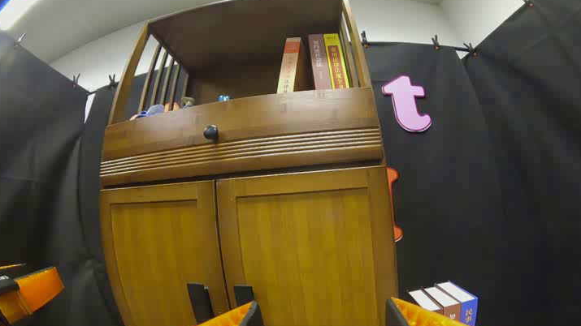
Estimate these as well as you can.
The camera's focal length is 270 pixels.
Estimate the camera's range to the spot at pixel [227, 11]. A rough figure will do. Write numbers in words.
sixty-nine centimetres
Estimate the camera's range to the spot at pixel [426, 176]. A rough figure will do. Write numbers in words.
ninety-six centimetres
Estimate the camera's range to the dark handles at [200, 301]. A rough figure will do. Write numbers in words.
thirty-six centimetres
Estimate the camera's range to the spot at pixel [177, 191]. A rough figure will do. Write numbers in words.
forty-five centimetres
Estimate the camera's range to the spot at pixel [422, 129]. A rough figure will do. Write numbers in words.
one hundred one centimetres
